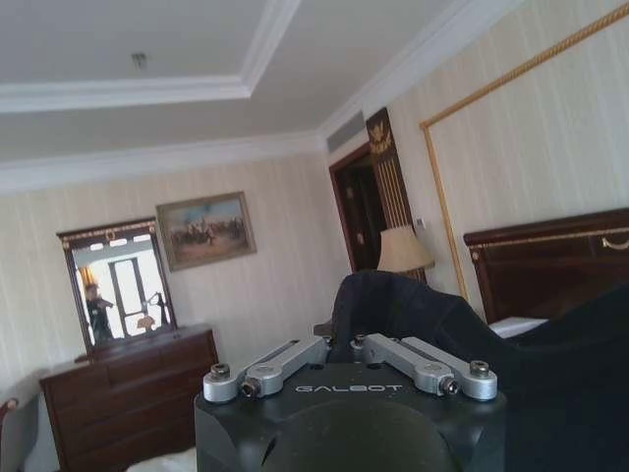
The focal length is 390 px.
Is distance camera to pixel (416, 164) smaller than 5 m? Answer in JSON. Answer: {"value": true}
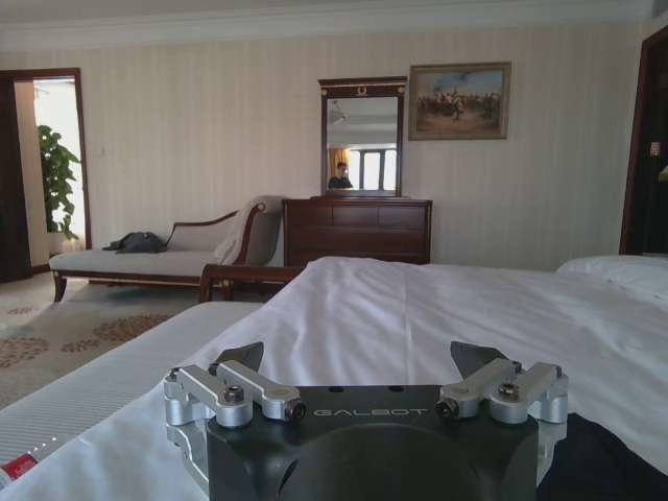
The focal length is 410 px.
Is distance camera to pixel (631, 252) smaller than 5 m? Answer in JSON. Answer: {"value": true}
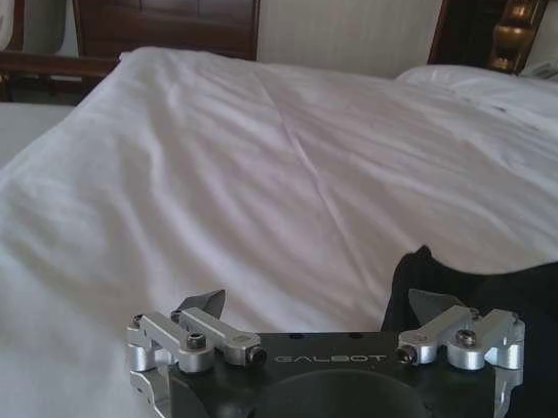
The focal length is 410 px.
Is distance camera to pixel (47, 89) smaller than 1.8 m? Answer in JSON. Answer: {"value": false}
